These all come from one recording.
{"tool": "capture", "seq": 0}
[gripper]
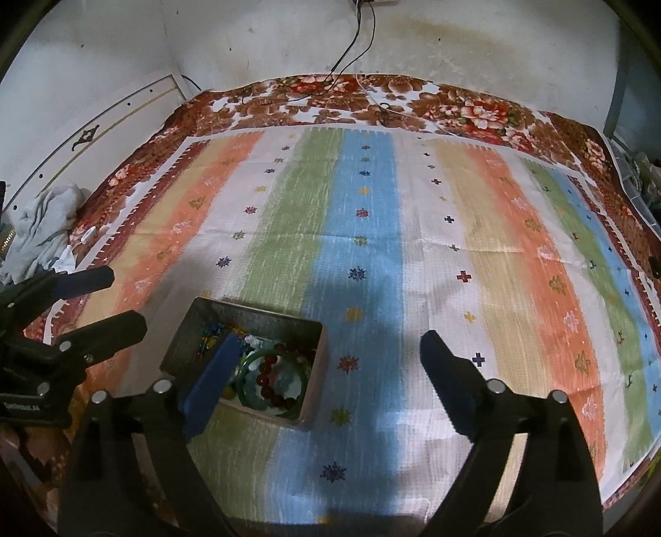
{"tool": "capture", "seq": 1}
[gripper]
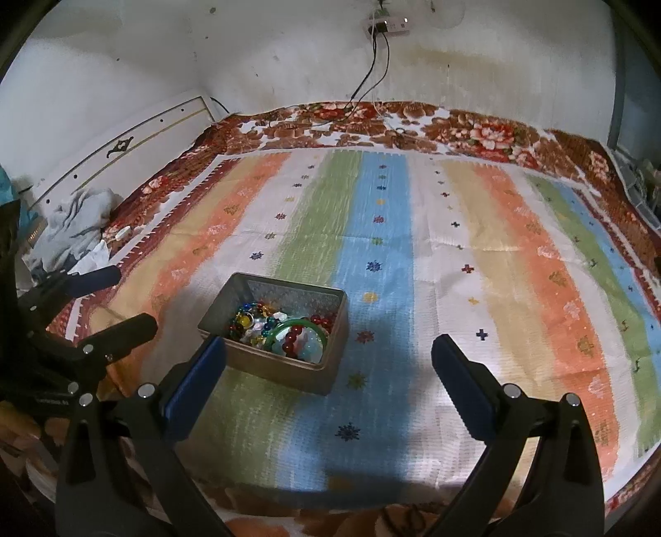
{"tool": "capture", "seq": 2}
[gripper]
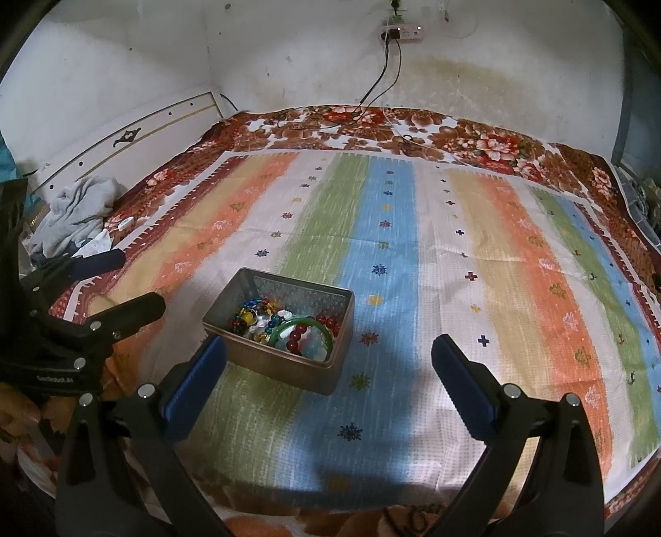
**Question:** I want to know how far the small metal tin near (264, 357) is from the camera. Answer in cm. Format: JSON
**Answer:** {"result_cm": 22.7}

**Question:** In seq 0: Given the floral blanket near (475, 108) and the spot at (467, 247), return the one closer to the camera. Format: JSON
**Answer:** {"result": "spot at (467, 247)"}

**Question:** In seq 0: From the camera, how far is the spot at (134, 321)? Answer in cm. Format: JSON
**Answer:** {"result_cm": 10.1}

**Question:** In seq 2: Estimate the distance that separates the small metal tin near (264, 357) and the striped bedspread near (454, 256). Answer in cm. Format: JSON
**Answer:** {"result_cm": 33.1}

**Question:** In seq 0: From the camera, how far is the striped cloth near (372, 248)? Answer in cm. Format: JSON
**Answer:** {"result_cm": 35.5}

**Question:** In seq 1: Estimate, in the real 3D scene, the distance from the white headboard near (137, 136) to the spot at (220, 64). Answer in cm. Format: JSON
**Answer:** {"result_cm": 60.3}

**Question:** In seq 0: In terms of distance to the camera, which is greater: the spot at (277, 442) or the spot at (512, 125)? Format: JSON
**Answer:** {"result": "spot at (512, 125)"}

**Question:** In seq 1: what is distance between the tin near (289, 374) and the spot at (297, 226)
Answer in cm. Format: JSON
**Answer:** {"result_cm": 30.2}

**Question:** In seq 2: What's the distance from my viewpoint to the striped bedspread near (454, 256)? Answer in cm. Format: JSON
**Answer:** {"result_cm": 38.8}

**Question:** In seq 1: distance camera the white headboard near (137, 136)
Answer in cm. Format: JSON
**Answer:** {"result_cm": 74.6}

